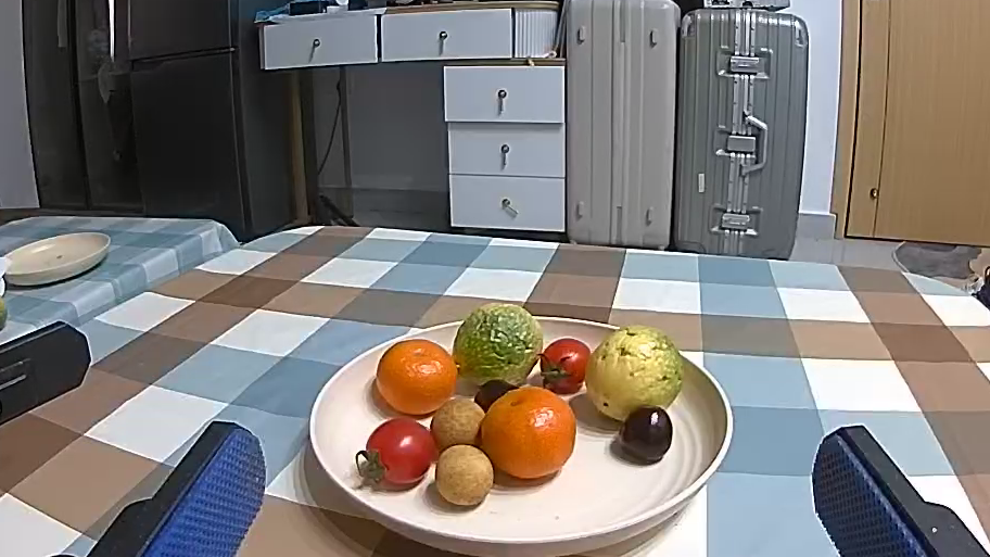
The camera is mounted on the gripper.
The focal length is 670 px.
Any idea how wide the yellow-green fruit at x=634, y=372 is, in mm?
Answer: Just about 50 mm.
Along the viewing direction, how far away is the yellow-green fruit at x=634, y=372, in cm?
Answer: The depth is 31.5 cm.
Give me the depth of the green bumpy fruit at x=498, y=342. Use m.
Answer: Maybe 0.352 m.
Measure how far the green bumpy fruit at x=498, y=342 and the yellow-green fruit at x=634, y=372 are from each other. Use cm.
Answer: It's about 7.8 cm.
